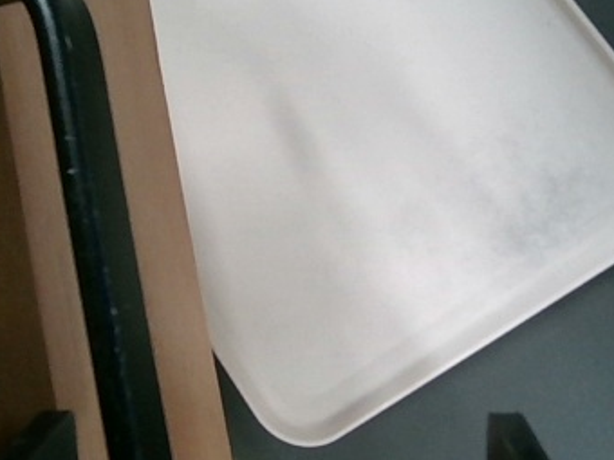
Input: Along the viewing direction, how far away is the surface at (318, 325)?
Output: I'd estimate 0.400 meters.
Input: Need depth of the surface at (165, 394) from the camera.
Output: About 0.213 meters from the camera.
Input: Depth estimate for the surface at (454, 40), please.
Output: It's about 0.362 meters away.
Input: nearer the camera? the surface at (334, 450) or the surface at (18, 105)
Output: The surface at (18, 105) is closer.
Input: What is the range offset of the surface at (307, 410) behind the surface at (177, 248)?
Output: Roughly 0.166 meters farther from the camera.
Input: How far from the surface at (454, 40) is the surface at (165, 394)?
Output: It's about 0.243 meters.
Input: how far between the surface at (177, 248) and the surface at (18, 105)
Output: I'd say 0.079 meters.
